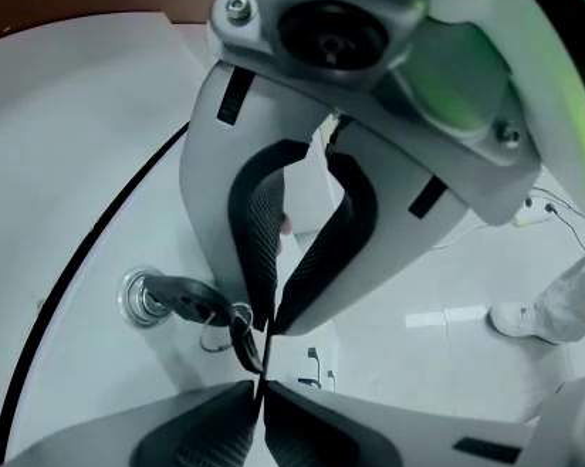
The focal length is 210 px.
From the camera's viewpoint, the closer of the spot at (301, 189) and the spot at (274, 162) is the spot at (274, 162).
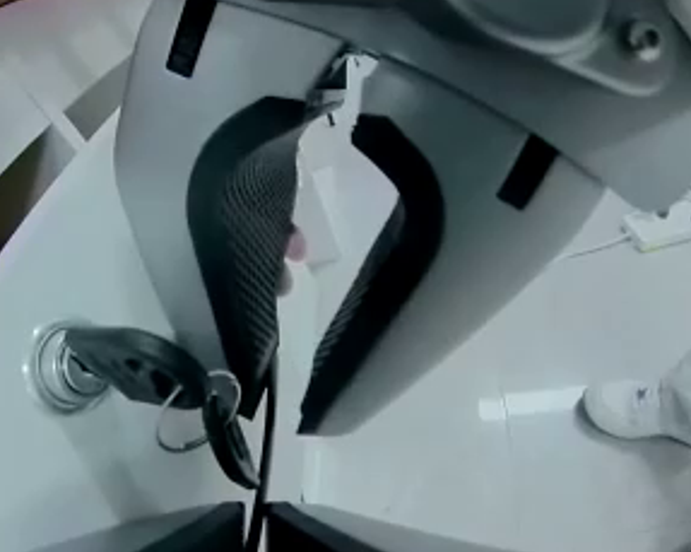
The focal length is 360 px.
From the camera's viewpoint, the closer of the spot at (174, 148) and the spot at (562, 439) is the spot at (174, 148).
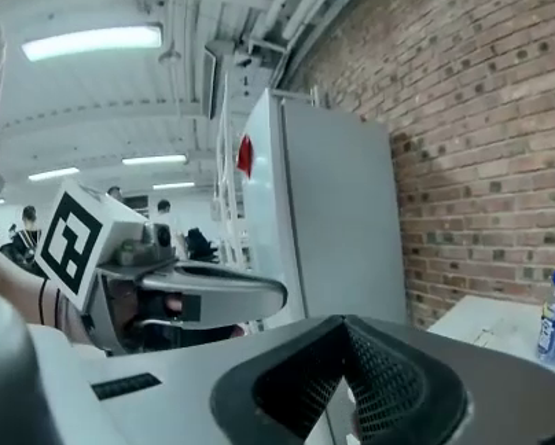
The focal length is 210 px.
From the camera's viewpoint, the closer of the spot at (193, 58) and the spot at (463, 150) is the spot at (463, 150).
